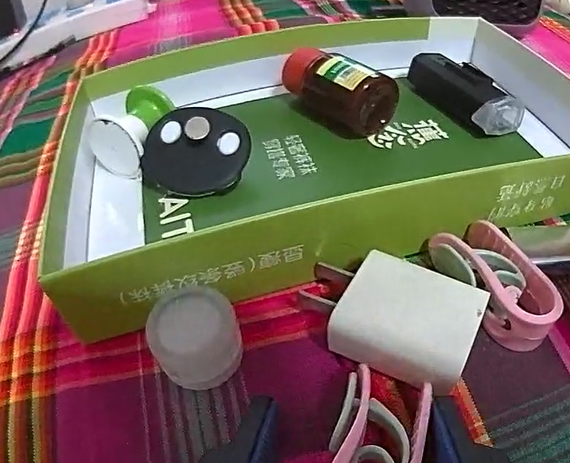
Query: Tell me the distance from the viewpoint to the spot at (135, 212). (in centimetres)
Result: 18.7 cm
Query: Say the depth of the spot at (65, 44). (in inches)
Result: 14.7 in
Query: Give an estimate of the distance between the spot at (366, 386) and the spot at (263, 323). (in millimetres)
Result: 42 mm
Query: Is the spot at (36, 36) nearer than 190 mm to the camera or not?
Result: no
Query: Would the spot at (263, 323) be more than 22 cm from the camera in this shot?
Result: no
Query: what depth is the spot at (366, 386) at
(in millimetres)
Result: 117 mm
